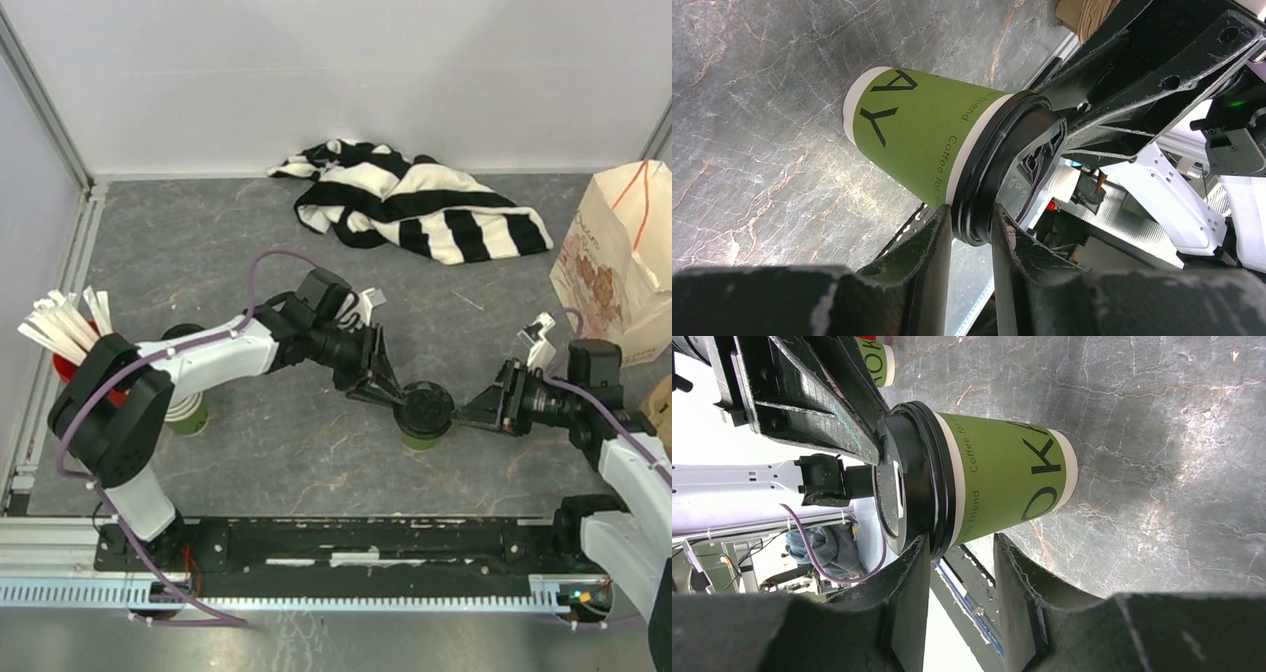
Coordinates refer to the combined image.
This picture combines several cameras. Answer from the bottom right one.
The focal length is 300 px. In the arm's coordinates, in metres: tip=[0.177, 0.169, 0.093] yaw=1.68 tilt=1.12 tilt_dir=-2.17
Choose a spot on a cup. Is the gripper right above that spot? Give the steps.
Cup: at (1002, 476)
Going straight down, the gripper lands at: (964, 538)
Error right in the image ≈ -0.003 m
Error up in the image ≈ 0.029 m
Image right, in the arm's axes = (cos(yaw), sin(yaw)) = (cos(1.68), sin(1.68)) = (-0.109, 0.994)
Image up, in the arm's axes = (-sin(yaw), cos(yaw)) = (-0.994, -0.109)
Move = error right · image right + error up · image up = -0.003 · (-0.109, 0.994) + 0.029 · (-0.994, -0.109) = (-0.028, -0.006) m
Goal = tip + move = (0.177, 0.169) + (-0.028, -0.006) = (0.149, 0.163) m
Distance to move = √((-0.028)² + (-0.006)²) = 0.029 m
Lined up (within 0.02 m)? 0.029 ≥ 0.02, so no
